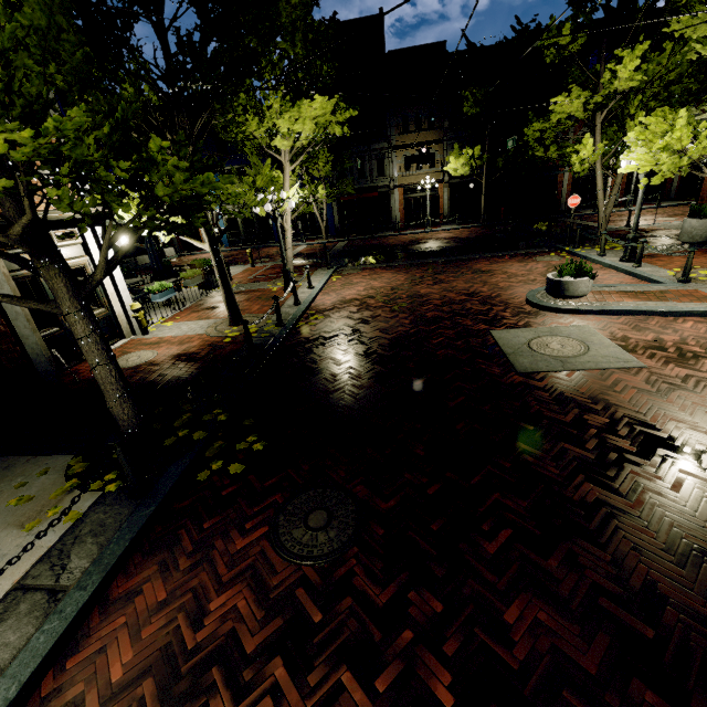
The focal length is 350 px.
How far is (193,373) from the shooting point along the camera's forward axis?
24.5 feet

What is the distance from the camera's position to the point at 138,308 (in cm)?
997

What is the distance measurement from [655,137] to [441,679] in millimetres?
11756

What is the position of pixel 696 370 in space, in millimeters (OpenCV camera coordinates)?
(5492, 274, 5660)

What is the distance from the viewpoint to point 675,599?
2779 mm

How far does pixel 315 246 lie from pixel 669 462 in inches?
969

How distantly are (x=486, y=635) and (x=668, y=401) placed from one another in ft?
14.5

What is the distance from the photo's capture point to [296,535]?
3695 mm

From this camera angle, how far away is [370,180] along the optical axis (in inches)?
1156

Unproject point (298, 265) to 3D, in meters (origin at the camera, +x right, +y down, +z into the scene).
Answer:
(-2.89, -4.64, 18.67)

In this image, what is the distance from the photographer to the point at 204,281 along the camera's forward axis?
589 inches

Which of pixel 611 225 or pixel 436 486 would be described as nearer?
pixel 436 486

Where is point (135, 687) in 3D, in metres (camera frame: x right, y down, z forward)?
(-1.64, 2.51, 2.66)

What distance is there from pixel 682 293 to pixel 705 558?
26.4 feet

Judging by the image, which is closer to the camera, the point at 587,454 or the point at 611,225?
the point at 587,454

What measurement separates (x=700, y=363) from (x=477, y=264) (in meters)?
9.49

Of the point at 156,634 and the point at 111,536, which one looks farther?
the point at 111,536

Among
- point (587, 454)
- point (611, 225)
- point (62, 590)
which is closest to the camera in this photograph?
point (62, 590)

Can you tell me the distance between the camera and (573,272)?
348 inches

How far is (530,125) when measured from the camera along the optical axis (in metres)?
12.8

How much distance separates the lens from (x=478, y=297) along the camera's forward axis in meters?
10.4

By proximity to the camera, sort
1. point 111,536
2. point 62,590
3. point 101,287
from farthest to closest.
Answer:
1. point 101,287
2. point 111,536
3. point 62,590

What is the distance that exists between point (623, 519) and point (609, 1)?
644 inches
